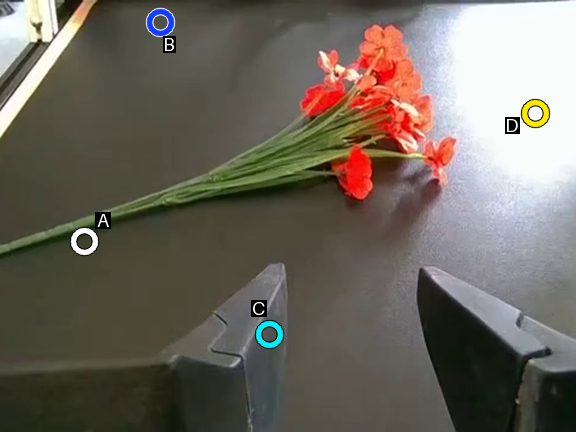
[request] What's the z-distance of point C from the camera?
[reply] 7.6 cm.
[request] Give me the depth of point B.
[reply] 45.2 cm.
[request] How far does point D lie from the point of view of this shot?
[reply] 31.0 cm.
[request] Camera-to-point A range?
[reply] 24.7 cm.
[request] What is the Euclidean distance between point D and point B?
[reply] 40.1 cm.
